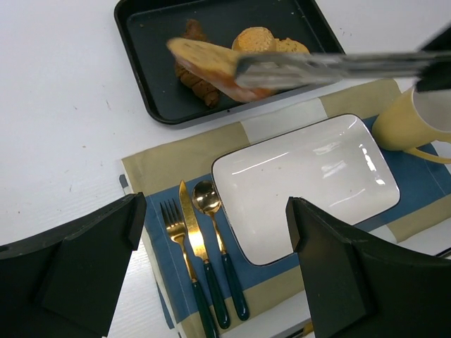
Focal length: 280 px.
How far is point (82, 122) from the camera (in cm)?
39.6
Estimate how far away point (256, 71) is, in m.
0.21
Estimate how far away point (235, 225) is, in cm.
35.8
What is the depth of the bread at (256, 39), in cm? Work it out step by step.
Physical size ≈ 6.0 cm
Opposite edges: (235, 39), (275, 39)
Size in the image = 275 - 235 = 40 px
Distance = focal length · physical size / size in the image = 280 · 6.0 / 40 = 42.0 cm
